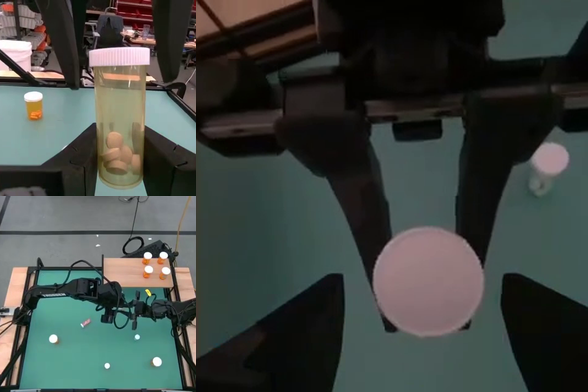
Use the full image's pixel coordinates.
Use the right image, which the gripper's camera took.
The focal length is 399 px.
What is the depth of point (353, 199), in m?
0.14
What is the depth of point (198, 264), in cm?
42.7
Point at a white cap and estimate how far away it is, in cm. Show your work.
Location: (426, 281)
Edges: (372, 281), (484, 281)
Span in the image = 484 - 372 = 112 px
True span ~ 2.6 cm
Depth = focal length * true span / span in the image = 399 * 2.6 / 112 = 9.3 cm
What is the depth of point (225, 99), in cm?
13.2
